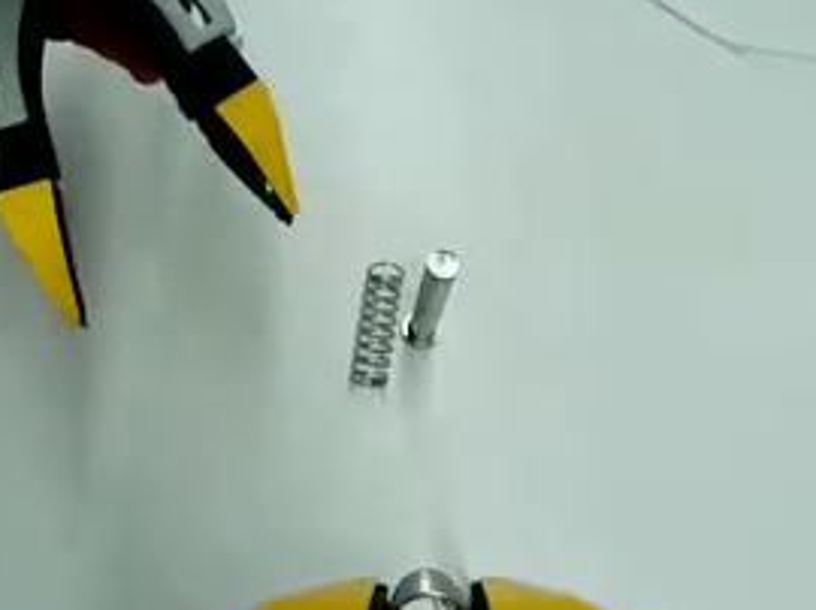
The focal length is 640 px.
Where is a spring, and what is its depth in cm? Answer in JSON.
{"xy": [376, 330], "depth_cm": 26.2}
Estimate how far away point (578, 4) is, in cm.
40.3
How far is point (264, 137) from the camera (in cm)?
20.5
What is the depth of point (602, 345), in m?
0.280
